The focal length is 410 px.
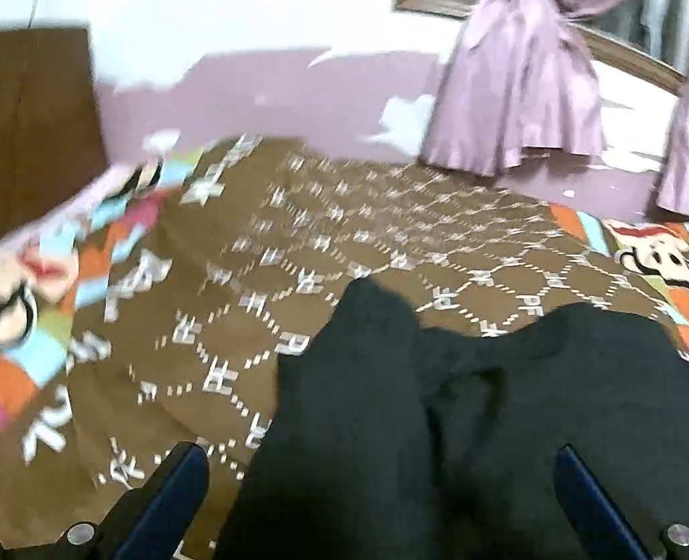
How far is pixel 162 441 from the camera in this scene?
0.795 ft

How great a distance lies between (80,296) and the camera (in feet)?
1.492

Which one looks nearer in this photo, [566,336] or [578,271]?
[566,336]

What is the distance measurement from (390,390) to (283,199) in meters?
0.549

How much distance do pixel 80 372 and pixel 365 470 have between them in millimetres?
309

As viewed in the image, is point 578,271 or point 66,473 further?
point 578,271

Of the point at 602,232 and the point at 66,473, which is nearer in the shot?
the point at 66,473

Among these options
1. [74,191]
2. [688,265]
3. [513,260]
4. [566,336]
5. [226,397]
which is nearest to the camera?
[566,336]

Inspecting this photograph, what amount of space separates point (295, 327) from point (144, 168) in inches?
26.47

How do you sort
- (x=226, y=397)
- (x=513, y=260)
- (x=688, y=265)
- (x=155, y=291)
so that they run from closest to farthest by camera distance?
(x=226, y=397) < (x=155, y=291) < (x=513, y=260) < (x=688, y=265)

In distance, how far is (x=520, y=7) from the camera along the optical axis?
2.548 feet

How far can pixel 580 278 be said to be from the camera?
475 mm

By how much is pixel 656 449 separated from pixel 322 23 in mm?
1073

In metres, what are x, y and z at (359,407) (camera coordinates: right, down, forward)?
(0.006, 0.053, 0.167)

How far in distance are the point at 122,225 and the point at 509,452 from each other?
69.2cm

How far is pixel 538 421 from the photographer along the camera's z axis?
0.153m

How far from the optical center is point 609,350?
0.188m

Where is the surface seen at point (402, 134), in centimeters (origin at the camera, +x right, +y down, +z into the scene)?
(14.4, -38.4, 101.6)

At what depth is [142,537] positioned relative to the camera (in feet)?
0.217

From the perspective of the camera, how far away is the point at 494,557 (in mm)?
107

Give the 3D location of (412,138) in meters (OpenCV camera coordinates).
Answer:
(0.172, -0.375, 1.019)

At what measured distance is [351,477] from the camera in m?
0.136

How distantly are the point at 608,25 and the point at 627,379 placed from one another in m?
1.205
